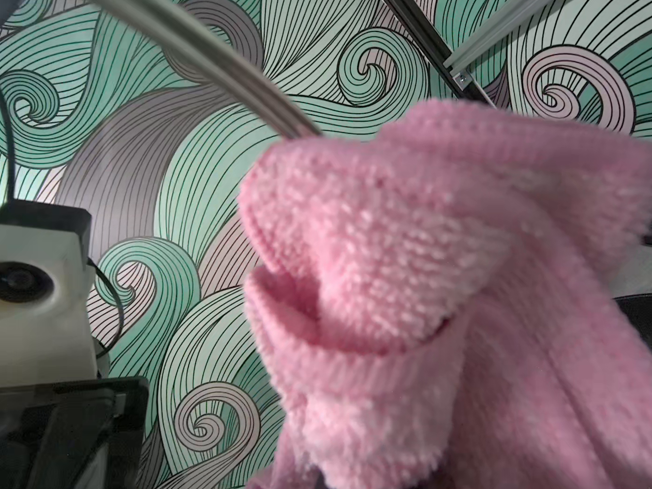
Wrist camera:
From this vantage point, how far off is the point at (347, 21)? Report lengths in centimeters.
Roughly 59.0 cm.
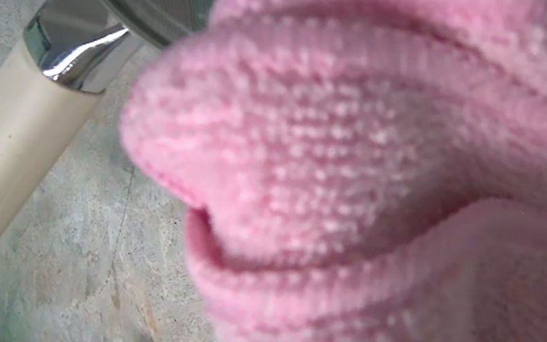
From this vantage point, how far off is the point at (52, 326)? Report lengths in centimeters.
Roughly 41.5 cm.
